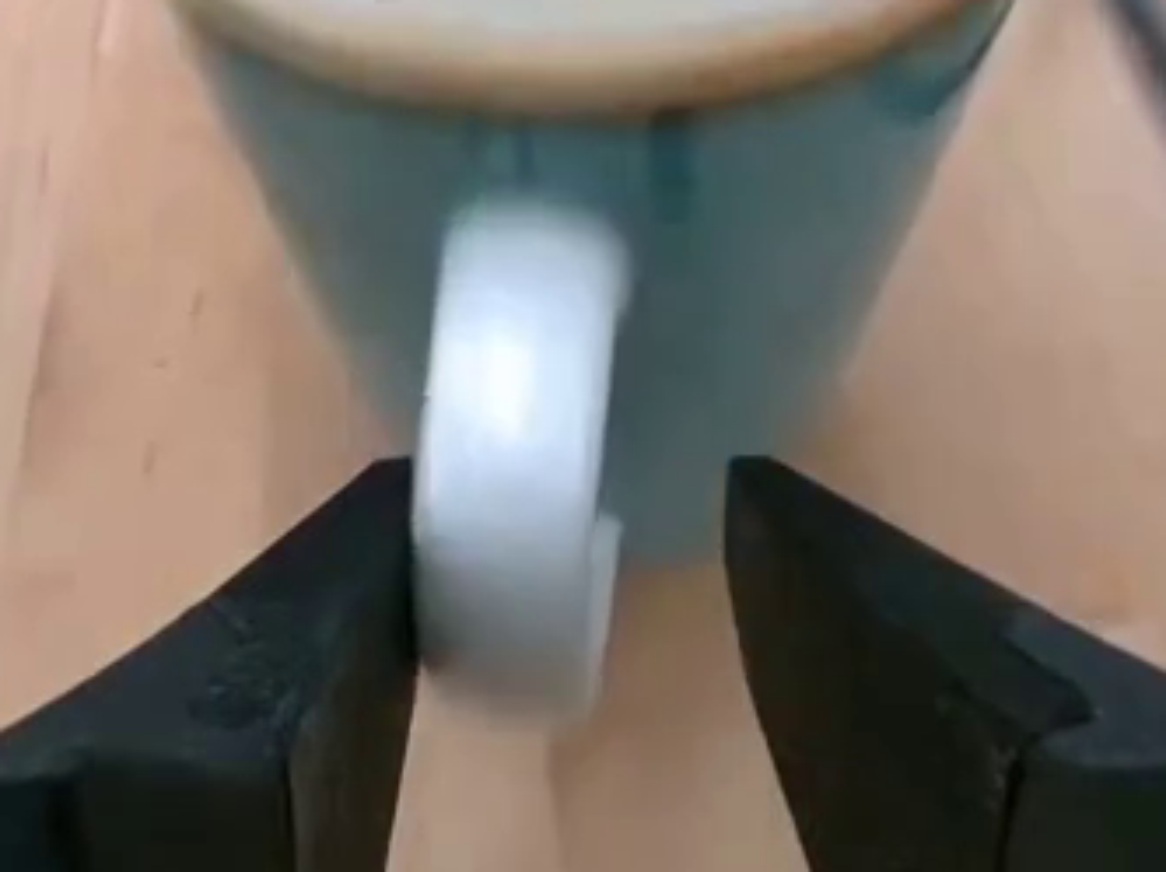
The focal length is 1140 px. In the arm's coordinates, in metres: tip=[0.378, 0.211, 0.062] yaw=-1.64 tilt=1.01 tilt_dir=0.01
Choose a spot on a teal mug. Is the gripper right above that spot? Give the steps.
Teal mug: at (590, 124)
Going straight down, the gripper lands at: (586, 496)
Offset right in the image ≈ 0.003 m
Offset up in the image ≈ 0.018 m
Image right, in the arm's axes = (cos(yaw), sin(yaw)) = (cos(-1.64), sin(-1.64)) = (-0.069, -0.998)
Image up, in the arm's axes = (-sin(yaw), cos(yaw)) = (0.998, -0.069)
Move = offset right × image right + offset up × image up = 0.003 × (-0.069, -0.998) + 0.018 × (0.998, -0.069) = (0.018, -0.004) m
New position = tip + move = (0.378, 0.211) + (0.018, -0.004) = (0.396, 0.207) m
Distance to move = √(0.018² + (-0.004)²) = 0.018 m
Lined up (within 0.02 m)? 0.018 < 0.02, so yes
